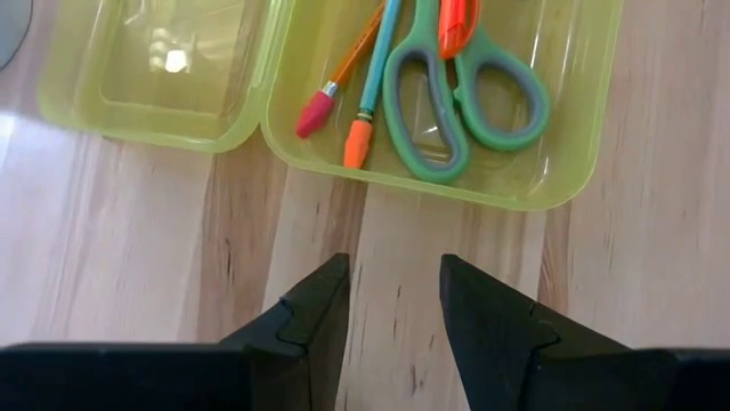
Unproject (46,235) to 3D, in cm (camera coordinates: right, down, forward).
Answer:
(-18.6, 1.5, 21.1)

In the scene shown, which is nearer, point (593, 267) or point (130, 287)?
point (593, 267)

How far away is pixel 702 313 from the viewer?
16.3 centimetres

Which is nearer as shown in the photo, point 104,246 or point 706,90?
point 706,90

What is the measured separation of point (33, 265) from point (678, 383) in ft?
0.931

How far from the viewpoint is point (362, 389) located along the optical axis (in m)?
0.180

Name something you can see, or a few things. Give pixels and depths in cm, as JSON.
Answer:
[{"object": "scissors", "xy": [467, 101], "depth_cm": 17.4}]

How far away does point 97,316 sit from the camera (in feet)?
0.665

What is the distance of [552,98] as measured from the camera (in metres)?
0.179

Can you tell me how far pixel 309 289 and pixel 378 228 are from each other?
109 millimetres

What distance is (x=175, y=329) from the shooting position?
0.196m

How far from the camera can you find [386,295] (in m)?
0.183

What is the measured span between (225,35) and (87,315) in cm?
17.5

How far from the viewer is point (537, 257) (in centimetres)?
17.4

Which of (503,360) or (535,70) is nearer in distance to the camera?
(503,360)

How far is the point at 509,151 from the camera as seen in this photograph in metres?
0.177

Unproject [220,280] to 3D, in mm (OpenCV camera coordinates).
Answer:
(-78, 38, 196)
